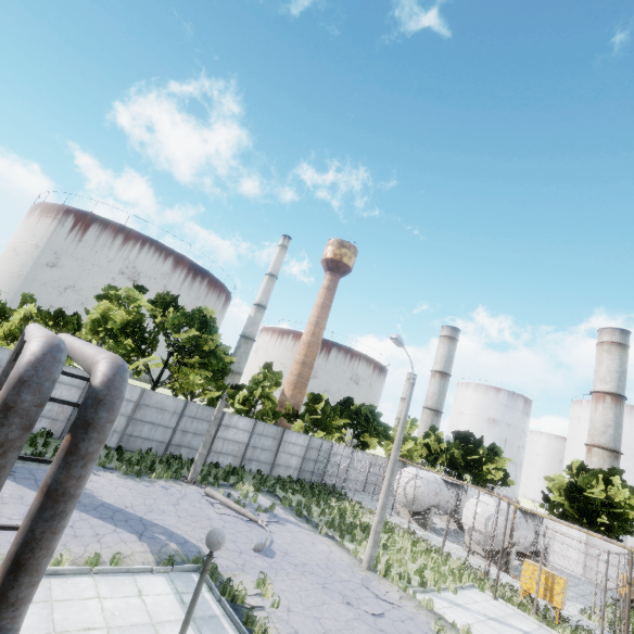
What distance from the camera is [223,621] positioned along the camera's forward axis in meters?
8.90

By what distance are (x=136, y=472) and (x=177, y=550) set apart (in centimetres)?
719

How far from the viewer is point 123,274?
75877 mm

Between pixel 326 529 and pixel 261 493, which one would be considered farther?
pixel 261 493

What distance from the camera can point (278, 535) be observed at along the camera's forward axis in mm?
15858

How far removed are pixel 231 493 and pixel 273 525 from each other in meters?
3.74

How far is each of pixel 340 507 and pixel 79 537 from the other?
17.3 metres

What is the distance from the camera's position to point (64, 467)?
5275mm

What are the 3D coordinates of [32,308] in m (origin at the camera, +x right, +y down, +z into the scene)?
(-16.52, -0.46, 20.01)

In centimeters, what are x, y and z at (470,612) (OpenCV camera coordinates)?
(642, 1239, 1469)

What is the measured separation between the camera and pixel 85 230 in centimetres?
7499

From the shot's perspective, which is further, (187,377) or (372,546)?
(187,377)

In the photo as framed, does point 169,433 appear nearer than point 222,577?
No

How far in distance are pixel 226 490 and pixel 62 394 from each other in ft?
34.2

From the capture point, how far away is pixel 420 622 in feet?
40.6

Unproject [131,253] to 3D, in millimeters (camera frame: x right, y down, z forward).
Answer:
(-41311, -14113, 77031)

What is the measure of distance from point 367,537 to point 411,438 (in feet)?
86.9

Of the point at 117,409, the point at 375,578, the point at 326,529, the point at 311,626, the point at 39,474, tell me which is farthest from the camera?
the point at 326,529

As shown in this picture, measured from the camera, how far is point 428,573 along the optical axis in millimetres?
16630

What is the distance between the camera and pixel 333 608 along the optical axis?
11330mm

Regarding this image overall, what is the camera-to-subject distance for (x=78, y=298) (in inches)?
2837

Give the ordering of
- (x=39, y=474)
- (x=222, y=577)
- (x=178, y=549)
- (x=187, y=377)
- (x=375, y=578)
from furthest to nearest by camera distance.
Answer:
(x=187, y=377), (x=375, y=578), (x=39, y=474), (x=178, y=549), (x=222, y=577)

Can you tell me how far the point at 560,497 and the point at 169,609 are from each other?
4130cm
